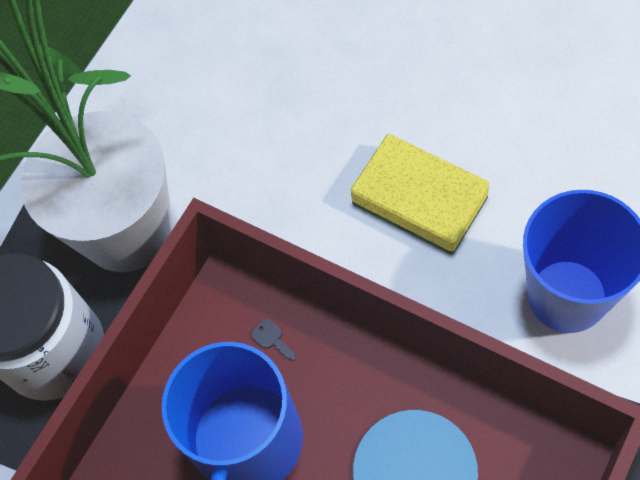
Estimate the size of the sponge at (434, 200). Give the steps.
Actual size ≈ 10.2 cm
Opposite edges: (365, 166), (473, 220)
Size in pixels = √((473 - 365)² + (220 - 166)²) = 121 px
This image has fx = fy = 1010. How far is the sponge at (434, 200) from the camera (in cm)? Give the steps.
Depth = focal length × actual size / size in pixels = 1010 × 10.2 / 121 = 85.1 cm
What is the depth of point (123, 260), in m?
0.832
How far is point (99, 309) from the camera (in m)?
0.854
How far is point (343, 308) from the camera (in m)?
0.825
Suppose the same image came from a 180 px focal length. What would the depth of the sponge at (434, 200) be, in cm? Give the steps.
Depth = focal length × actual size / size in pixels = 180 × 10.2 / 121 = 15.2 cm
